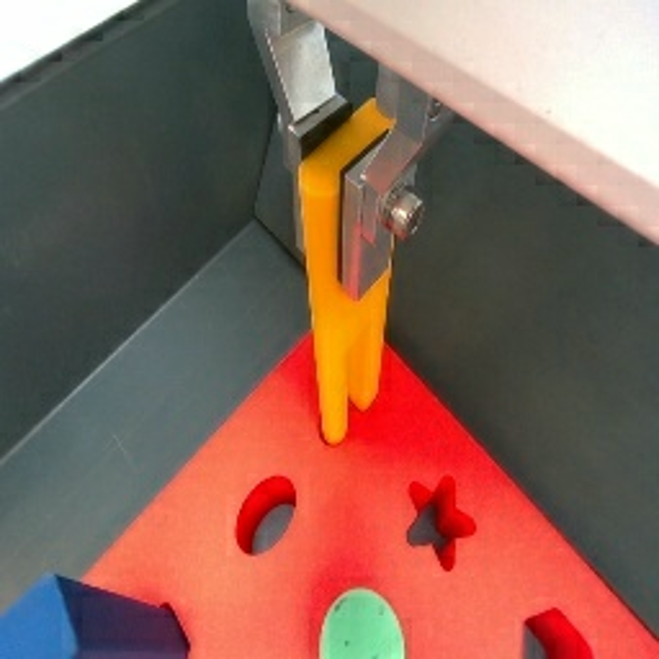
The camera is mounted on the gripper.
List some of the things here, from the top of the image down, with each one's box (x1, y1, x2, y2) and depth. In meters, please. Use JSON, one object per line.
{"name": "red shape sorter board", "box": [85, 337, 659, 659], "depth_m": 0.220}
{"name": "blue plastic block", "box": [0, 574, 188, 659], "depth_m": 0.114}

